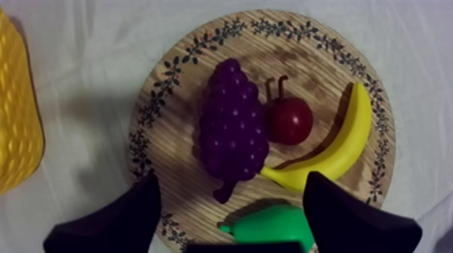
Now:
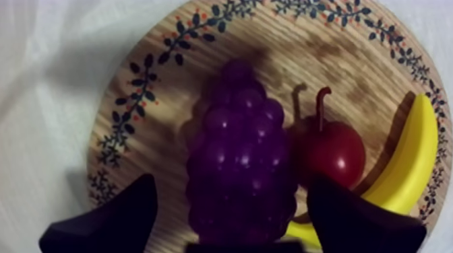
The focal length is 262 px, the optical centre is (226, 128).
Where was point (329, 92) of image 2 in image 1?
[286, 78]
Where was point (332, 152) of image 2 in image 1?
[289, 113]
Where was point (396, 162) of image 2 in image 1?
[341, 128]
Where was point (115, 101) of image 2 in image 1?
[153, 84]
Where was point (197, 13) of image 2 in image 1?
[206, 33]
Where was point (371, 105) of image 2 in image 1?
[321, 92]
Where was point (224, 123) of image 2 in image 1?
[223, 91]
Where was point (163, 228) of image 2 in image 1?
[179, 173]
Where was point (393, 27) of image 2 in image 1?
[335, 39]
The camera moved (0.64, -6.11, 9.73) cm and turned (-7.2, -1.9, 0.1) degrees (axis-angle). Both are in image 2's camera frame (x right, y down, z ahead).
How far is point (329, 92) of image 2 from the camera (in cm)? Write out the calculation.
Same point in image 1: (286, 78)
Lens distortion: too large to triangulate
Depth ≈ 15.3 cm
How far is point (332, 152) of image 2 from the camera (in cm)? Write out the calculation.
Same point in image 1: (289, 113)
Lens distortion: too large to triangulate
Depth ≈ 14.0 cm
